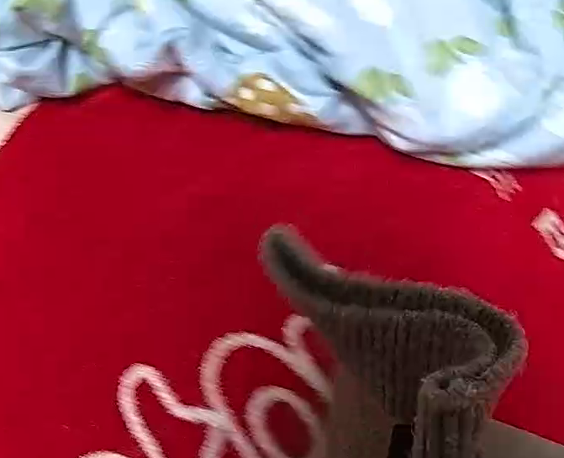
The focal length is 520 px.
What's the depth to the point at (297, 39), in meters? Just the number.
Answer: 0.245
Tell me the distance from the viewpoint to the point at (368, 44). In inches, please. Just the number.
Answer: 9.7
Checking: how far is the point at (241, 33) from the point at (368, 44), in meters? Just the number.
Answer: 0.063
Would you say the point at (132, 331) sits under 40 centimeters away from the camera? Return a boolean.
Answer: true
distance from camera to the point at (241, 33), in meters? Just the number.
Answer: 0.246
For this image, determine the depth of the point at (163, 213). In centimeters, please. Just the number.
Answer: 23.6
